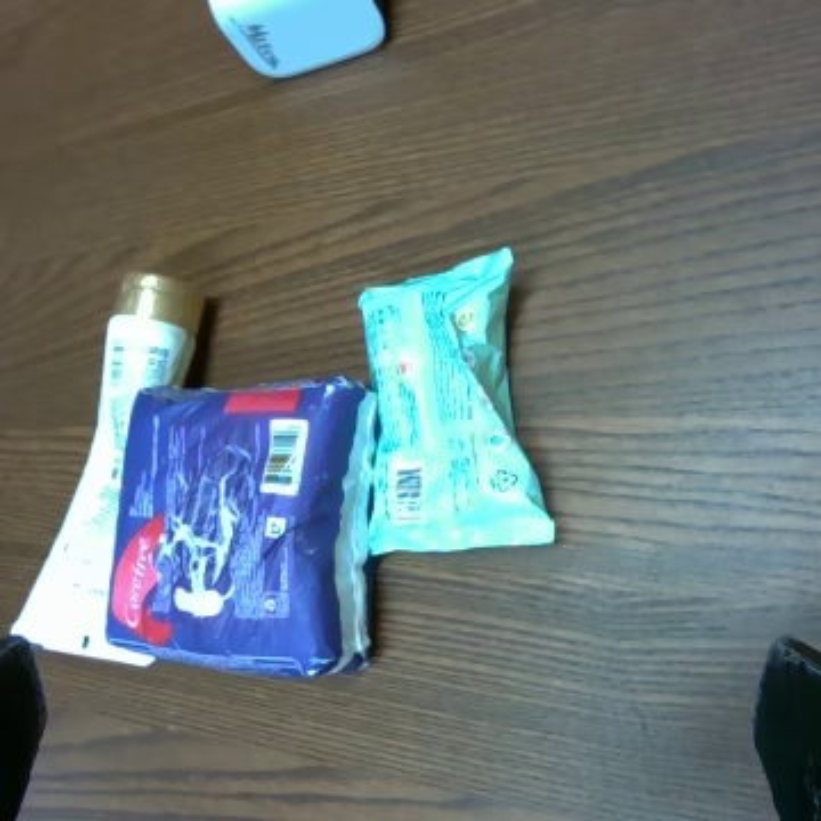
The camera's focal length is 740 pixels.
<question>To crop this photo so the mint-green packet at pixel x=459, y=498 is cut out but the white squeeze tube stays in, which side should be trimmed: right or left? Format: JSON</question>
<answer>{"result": "right"}</answer>
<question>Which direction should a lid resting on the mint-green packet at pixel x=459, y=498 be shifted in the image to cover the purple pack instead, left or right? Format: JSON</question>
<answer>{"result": "left"}</answer>
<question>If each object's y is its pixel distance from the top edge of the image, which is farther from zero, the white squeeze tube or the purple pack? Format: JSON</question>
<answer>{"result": "the purple pack"}</answer>
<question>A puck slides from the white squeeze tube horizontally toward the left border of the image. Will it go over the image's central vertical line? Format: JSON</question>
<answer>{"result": "no"}</answer>
